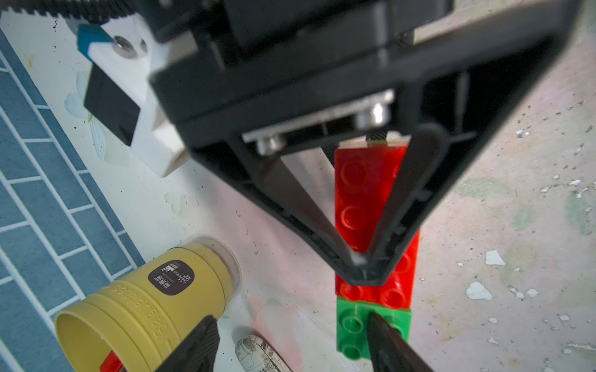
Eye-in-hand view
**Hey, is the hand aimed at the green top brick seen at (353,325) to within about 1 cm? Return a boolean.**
False

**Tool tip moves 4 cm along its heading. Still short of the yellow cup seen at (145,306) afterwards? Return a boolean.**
True

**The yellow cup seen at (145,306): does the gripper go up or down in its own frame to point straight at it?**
Down.

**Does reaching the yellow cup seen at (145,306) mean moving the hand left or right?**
Left.

